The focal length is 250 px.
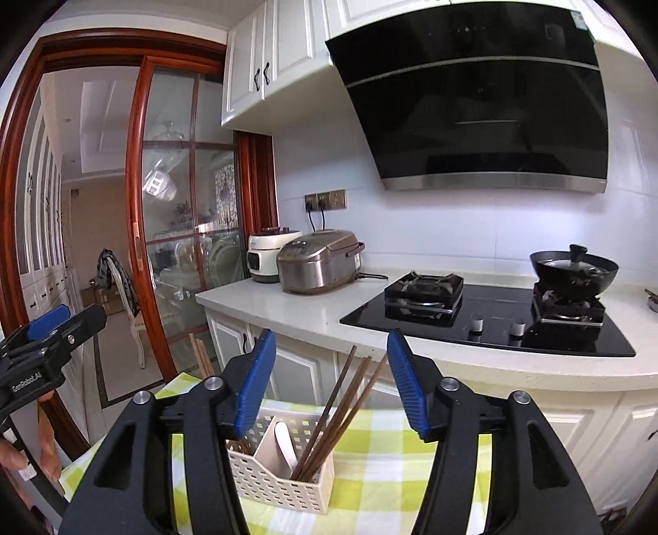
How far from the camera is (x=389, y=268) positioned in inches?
43.84

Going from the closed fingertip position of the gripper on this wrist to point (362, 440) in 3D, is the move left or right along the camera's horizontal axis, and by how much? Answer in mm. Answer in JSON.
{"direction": "right", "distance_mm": 55}

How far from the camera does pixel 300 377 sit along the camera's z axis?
0.752m

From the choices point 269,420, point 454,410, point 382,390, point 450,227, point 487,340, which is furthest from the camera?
point 450,227

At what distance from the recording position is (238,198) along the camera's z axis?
55.00 inches

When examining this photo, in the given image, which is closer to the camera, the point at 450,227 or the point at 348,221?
the point at 450,227

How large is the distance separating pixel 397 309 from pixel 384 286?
25.0cm

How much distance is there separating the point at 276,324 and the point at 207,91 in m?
1.392

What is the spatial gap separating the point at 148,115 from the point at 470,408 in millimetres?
1495

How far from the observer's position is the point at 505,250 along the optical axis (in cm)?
80.0

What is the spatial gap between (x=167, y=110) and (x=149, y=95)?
0.157 m

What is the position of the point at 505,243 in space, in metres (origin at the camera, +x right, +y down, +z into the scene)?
(0.662, -0.110, 0.796)

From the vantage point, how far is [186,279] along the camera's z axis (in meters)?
1.173

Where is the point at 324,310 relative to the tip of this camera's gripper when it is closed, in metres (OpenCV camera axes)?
(-0.021, 0.079, 0.642)

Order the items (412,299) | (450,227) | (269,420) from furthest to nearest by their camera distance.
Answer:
(450,227), (412,299), (269,420)

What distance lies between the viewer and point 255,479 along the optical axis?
21.6 centimetres

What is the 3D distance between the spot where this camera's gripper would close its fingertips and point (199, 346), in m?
0.242

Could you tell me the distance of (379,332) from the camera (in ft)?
1.929

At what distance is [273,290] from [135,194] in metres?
0.793

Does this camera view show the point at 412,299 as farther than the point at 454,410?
Yes

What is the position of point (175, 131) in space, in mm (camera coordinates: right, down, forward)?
(-817, -743, 1003)

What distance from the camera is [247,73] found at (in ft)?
2.934

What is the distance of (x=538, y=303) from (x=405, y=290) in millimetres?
407

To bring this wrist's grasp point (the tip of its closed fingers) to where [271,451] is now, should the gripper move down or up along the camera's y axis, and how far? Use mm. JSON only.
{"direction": "down", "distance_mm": 184}

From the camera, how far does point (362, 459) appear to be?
328mm

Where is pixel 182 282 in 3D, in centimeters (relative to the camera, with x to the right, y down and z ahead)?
(-76.8, 5.4, 115.9)
